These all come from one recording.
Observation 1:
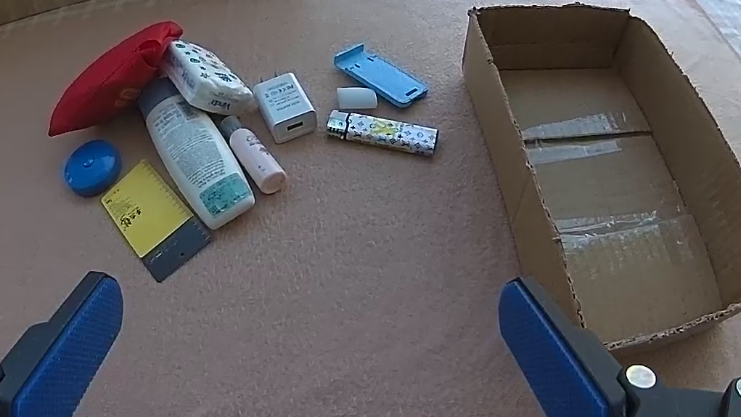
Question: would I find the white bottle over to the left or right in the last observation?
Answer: left

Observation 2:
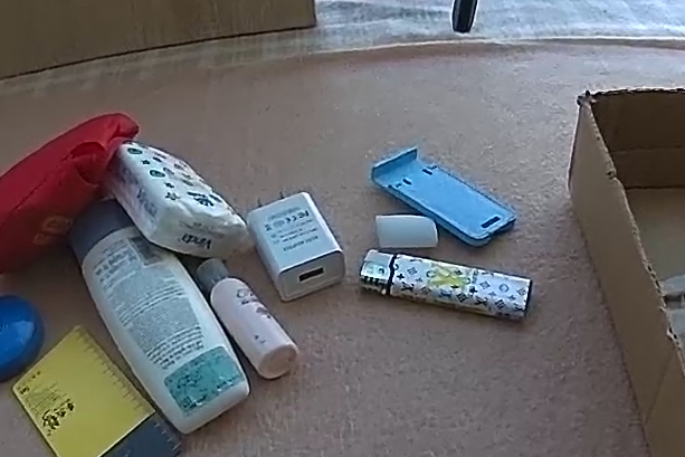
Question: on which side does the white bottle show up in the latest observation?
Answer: left

